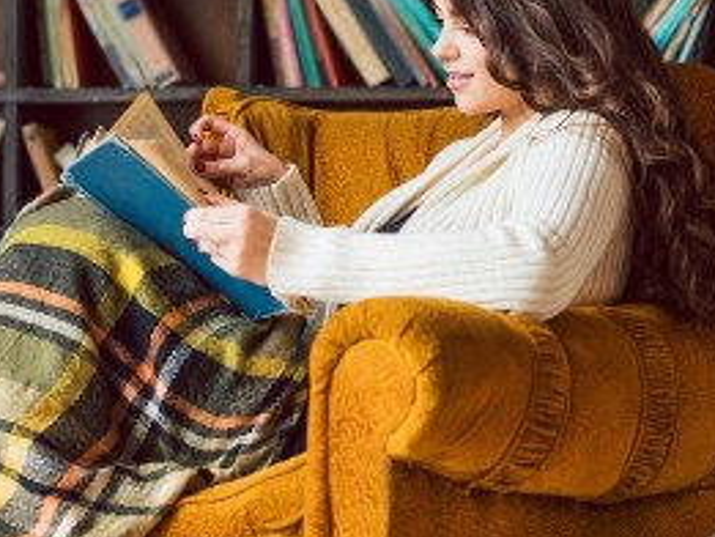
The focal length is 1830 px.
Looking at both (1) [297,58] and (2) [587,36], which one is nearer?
(2) [587,36]

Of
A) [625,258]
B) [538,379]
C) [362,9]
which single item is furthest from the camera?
[362,9]

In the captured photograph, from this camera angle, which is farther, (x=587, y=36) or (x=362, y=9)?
(x=362, y=9)

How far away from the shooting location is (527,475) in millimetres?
1935

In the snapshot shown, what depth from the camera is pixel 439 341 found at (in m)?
1.80

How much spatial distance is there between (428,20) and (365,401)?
5.47 feet

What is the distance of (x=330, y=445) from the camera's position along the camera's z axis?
6.29 feet

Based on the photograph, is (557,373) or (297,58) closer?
(557,373)

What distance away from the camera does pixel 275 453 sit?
213 centimetres

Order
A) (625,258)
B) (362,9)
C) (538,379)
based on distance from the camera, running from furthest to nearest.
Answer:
(362,9), (625,258), (538,379)

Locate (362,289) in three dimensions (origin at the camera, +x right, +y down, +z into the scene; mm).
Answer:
(6, 23, 2076)

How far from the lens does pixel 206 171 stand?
2.56m

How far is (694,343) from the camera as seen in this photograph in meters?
2.18

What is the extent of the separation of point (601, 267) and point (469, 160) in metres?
0.27

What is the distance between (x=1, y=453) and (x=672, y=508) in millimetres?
859

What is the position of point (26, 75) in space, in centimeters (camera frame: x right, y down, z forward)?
(-63, -37, 353)

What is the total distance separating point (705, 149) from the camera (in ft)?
7.62

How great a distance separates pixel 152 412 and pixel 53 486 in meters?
0.15

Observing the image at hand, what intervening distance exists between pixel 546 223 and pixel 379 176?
0.74 metres

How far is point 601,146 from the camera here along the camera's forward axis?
2.14m

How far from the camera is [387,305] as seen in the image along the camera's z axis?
185 cm

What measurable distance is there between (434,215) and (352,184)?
1.58 ft

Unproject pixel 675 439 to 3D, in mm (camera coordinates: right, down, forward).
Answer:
(370, 199, 2112)
